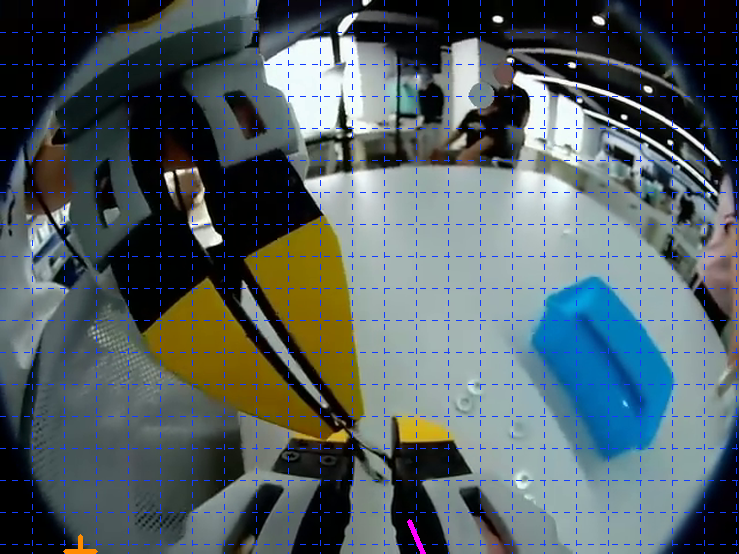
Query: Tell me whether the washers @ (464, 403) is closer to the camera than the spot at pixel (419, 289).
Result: yes
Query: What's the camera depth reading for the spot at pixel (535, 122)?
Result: 2.966 meters
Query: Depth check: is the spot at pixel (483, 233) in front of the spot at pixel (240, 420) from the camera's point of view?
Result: no
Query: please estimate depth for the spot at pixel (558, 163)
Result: 1.965 meters
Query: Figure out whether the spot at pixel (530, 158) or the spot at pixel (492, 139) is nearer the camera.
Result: the spot at pixel (492, 139)
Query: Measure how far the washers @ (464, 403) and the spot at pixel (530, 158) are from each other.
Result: 3.038 meters
